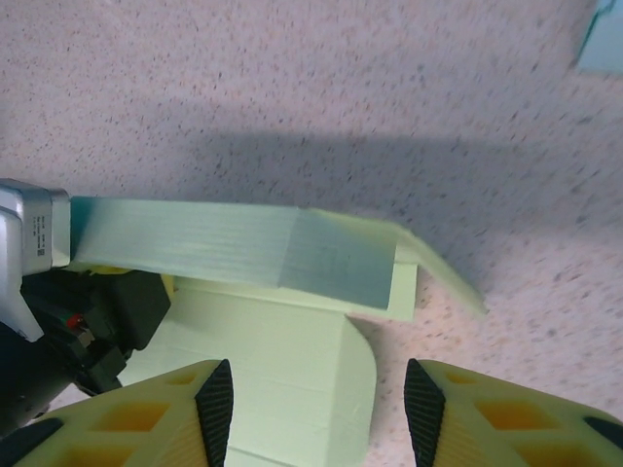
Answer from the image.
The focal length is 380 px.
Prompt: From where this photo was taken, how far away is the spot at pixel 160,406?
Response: 2.7 inches

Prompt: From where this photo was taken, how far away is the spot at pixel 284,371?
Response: 10.3 inches

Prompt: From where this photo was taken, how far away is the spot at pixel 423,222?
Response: 9.8 inches

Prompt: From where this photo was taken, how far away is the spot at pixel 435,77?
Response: 10.4 inches

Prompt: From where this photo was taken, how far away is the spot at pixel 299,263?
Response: 6.2 inches

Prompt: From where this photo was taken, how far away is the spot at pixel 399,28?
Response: 11.0 inches

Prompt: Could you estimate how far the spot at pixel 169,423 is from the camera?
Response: 2.4 inches

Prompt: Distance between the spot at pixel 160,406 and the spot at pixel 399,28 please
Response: 11.7 inches

